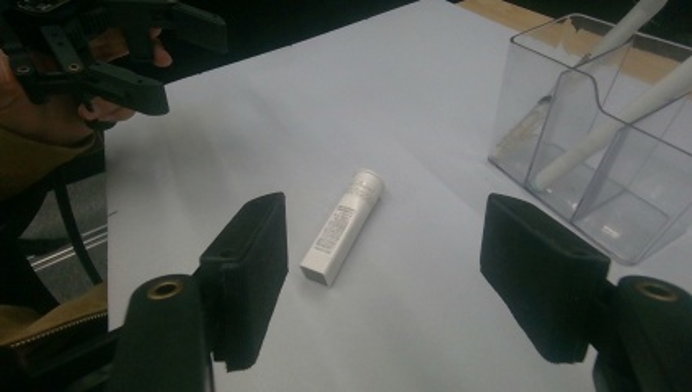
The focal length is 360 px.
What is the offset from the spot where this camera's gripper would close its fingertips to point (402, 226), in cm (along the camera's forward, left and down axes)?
(14.9, -3.3, 1.6)

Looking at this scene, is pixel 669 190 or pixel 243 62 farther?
pixel 243 62

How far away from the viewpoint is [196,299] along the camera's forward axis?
0.202 ft

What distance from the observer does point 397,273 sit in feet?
0.774

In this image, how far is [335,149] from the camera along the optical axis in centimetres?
33.2

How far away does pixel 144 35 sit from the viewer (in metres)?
0.268

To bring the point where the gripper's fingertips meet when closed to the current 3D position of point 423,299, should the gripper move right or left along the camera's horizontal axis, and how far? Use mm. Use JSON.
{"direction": "right", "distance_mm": 40}

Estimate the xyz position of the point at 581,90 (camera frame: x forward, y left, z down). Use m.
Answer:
(0.195, -0.131, -0.058)

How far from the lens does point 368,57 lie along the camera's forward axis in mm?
446

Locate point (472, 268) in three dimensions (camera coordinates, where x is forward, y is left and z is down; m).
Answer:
(0.232, -0.083, 0.048)

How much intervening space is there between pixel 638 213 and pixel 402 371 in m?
0.159

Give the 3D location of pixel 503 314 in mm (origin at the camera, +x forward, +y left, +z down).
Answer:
(209, -93, 70)

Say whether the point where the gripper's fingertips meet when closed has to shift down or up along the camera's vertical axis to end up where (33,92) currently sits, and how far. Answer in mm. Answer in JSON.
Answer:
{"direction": "up", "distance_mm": 65}

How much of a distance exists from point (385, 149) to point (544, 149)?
5.13 inches

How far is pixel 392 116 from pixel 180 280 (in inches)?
12.38

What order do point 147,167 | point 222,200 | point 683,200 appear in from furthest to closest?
1. point 147,167
2. point 222,200
3. point 683,200

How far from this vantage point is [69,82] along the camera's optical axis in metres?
0.202

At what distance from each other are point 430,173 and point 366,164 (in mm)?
56

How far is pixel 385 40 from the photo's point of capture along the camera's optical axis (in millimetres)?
473

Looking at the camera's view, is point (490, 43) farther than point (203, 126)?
Yes

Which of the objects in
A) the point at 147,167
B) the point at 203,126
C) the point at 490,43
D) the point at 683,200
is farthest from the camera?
the point at 490,43

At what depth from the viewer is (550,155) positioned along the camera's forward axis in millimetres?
234

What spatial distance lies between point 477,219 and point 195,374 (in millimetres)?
241

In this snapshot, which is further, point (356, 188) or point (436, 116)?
point (436, 116)

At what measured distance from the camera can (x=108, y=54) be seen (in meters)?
0.277

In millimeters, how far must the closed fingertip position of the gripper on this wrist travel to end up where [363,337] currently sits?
124

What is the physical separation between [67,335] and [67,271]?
107.3 cm
